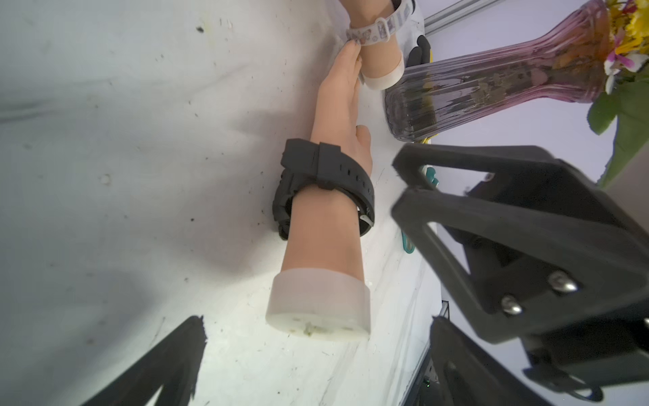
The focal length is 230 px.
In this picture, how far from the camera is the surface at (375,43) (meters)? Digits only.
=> 0.222
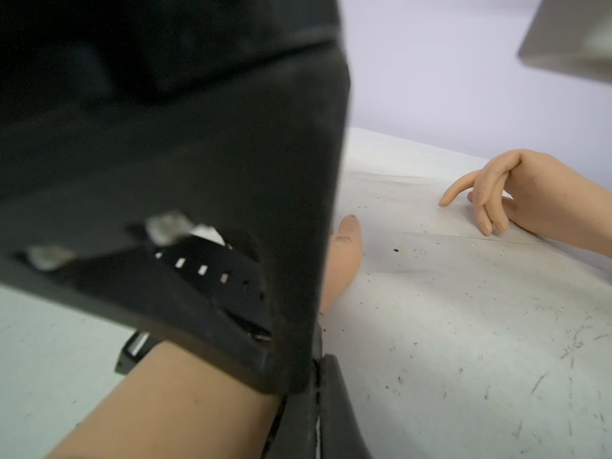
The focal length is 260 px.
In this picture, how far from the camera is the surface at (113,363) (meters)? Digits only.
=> 0.134
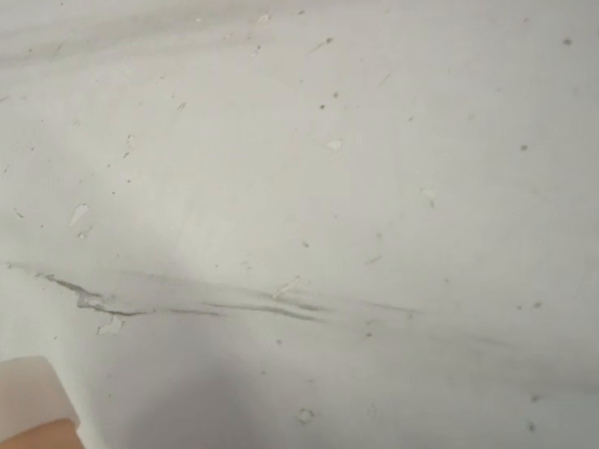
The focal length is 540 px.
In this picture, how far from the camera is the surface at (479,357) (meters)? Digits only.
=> 0.157
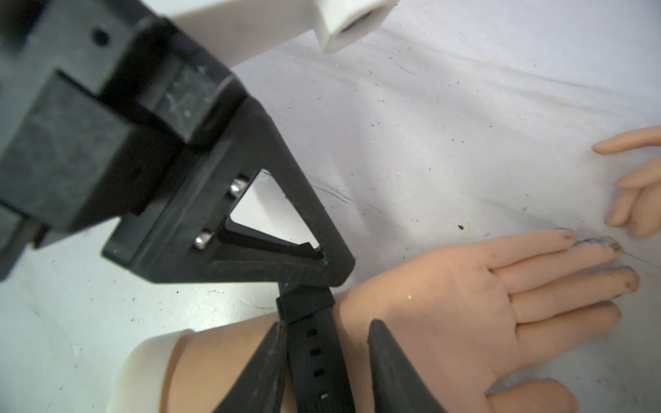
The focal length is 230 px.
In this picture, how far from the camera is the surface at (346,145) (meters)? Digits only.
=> 0.200
